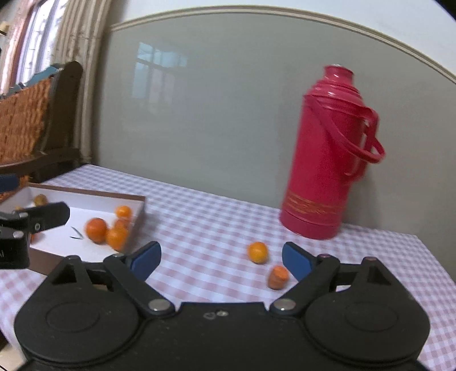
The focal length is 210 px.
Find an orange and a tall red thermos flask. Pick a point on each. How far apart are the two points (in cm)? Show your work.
Orange: pixel (257, 251), depth ≈ 32.1 cm
Tall red thermos flask: pixel (330, 159), depth ≈ 36.7 cm
Difference in the image plane ≈ 21.8 cm
Depth difference = 36.7 - 32.1 = 4.6 cm
Straight-line distance = √(difference in the image plane² + depth difference²) = √(21.8² + 4.6²) = 22.3 cm
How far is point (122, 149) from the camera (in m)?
0.69
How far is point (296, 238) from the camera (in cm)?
41.5
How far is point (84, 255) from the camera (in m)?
0.27
